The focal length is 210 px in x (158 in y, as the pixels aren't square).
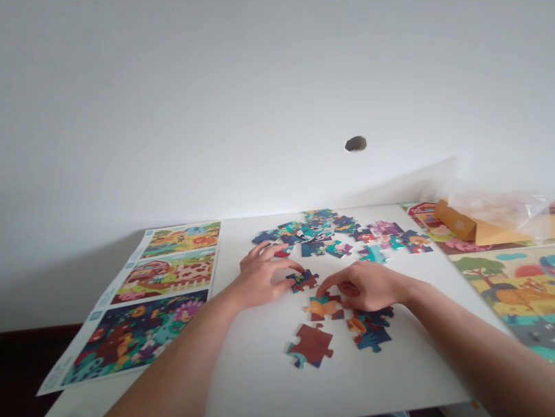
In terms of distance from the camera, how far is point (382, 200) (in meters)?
0.513

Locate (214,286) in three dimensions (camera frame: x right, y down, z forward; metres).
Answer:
(-0.104, 0.176, 0.385)

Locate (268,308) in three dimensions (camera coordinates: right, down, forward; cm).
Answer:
(-1.2, 19.8, 32.4)

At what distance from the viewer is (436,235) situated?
1.271 feet

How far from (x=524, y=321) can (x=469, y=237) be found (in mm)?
180

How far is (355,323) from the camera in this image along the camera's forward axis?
273mm

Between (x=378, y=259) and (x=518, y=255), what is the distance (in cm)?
24.8

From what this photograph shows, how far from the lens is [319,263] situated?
15.10 inches

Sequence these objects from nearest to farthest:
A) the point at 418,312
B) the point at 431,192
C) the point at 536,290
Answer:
the point at 418,312
the point at 536,290
the point at 431,192

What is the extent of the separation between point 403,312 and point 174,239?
495 millimetres

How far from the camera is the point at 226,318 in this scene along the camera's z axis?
28.6cm

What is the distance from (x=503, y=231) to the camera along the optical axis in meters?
0.323

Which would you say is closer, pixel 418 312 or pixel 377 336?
pixel 418 312

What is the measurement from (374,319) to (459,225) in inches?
11.67

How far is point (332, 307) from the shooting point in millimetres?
304

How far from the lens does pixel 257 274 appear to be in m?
0.320

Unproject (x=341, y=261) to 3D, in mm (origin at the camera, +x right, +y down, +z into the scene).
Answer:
(118, 131, 380)

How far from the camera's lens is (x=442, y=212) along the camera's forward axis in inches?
16.54

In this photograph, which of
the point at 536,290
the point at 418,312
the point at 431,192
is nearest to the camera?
the point at 418,312

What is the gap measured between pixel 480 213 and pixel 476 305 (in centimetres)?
20.5

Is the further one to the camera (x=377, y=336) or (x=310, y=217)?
(x=310, y=217)

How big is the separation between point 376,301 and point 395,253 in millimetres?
163

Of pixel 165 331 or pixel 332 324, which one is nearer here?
pixel 332 324
